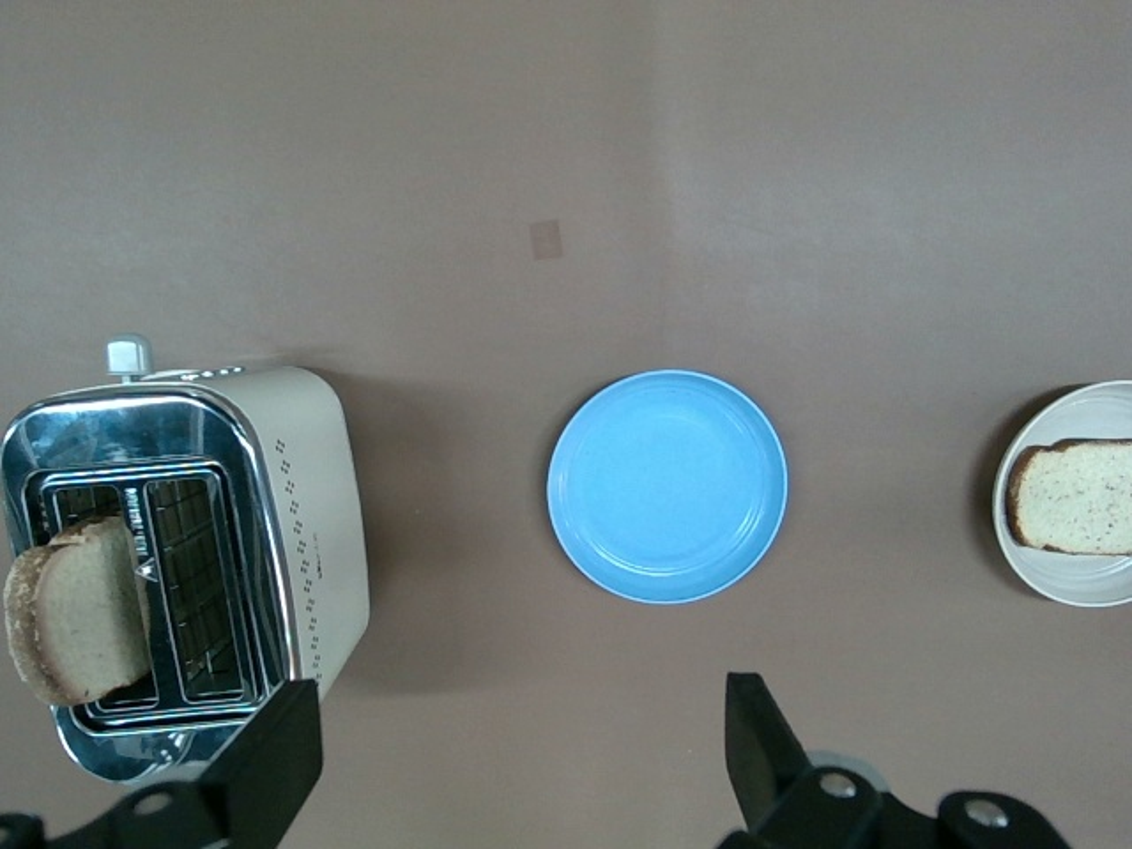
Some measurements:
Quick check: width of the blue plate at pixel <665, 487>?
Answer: approximately 20 cm
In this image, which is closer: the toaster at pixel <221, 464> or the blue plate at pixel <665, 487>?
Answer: the toaster
